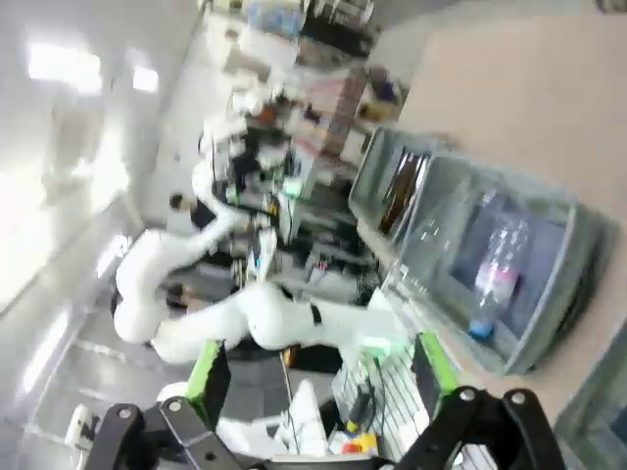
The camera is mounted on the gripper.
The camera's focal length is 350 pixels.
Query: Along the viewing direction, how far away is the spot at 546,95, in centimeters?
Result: It's roughly 44.0 centimeters from the lens.
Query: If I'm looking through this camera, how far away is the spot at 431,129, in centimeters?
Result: It's roughly 75.2 centimeters from the lens.
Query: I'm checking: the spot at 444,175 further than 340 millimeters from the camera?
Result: yes
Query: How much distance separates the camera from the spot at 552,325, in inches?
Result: About 12.4 inches.
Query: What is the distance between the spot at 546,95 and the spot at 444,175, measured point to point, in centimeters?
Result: Roughly 22.2 centimeters.
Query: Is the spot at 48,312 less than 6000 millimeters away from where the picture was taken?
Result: yes
